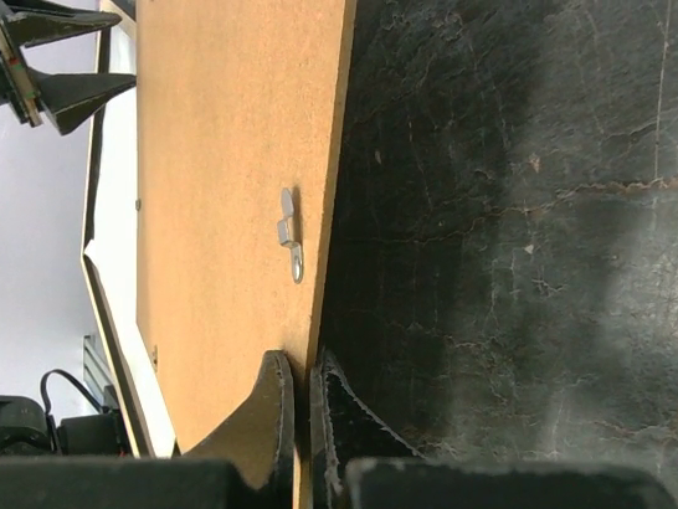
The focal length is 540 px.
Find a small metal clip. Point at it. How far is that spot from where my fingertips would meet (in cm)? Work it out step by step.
Where the fingertips would meet: pixel (305, 360), depth ≈ 15.0 cm
Small metal clip: pixel (286, 226), depth ≈ 13.4 cm
Forward = object depth - fingertip depth = 13.4 - 15.0 = -1.6 cm
Right of the fingertips ≈ -0.5 cm
Down from the fingertips ≈ -3.5 cm
Distance = √(forward² + right² + down²) = √((-1.6)² + (-0.5)² + (-3.5)²) = 3.9 cm
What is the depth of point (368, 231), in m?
0.219
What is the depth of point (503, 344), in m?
0.162
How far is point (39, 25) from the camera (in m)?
0.390
